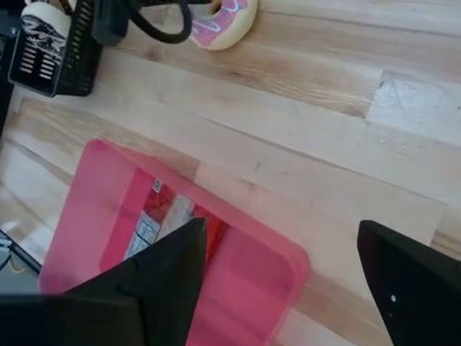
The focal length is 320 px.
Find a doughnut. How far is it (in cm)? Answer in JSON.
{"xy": [224, 23], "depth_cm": 31.2}
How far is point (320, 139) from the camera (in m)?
0.286
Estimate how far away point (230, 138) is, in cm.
32.8
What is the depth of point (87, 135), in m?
0.429
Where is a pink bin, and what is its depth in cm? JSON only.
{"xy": [230, 291], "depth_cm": 31.6}
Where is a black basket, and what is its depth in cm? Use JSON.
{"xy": [49, 44], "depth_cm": 41.2}
